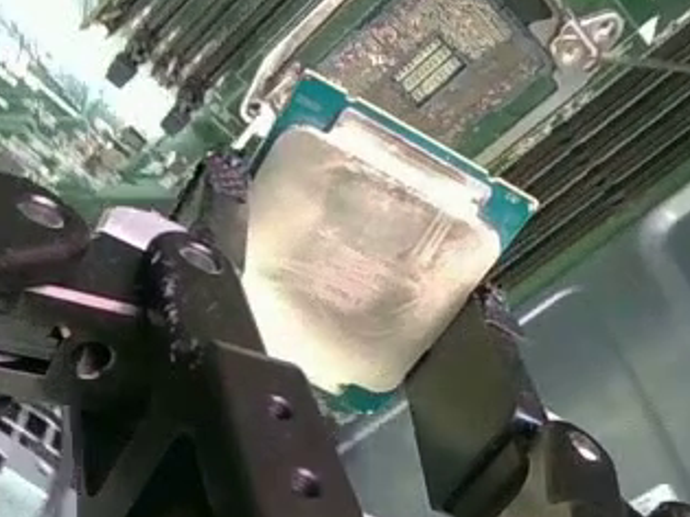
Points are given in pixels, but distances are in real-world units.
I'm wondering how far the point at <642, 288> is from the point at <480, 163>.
6.5 cm.
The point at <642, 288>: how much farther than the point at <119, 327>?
18.1 cm.
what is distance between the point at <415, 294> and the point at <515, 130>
14.8 cm.
